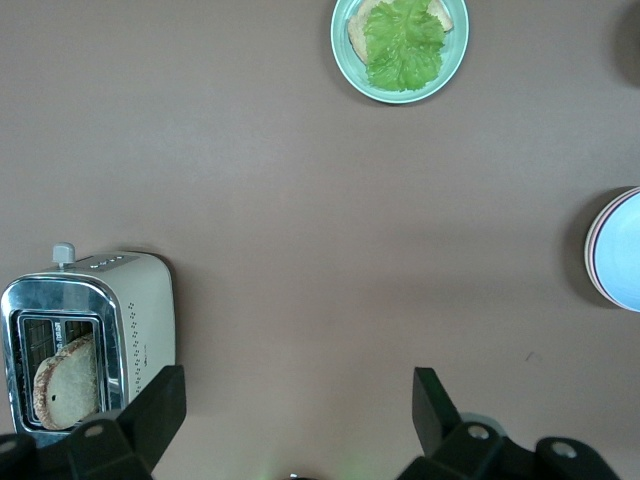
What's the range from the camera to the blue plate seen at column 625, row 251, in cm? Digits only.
59.9

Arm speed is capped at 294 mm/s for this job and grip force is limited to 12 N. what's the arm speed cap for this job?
The arm speed cap is 294 mm/s.

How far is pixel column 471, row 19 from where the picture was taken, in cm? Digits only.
57.3

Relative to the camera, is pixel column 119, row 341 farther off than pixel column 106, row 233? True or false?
false

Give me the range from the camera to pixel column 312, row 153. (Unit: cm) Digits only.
60.8

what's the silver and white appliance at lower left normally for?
toasting slices of bread

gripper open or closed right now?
It's open, with the two black fingers well apart.

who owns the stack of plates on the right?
can't tell from the photo

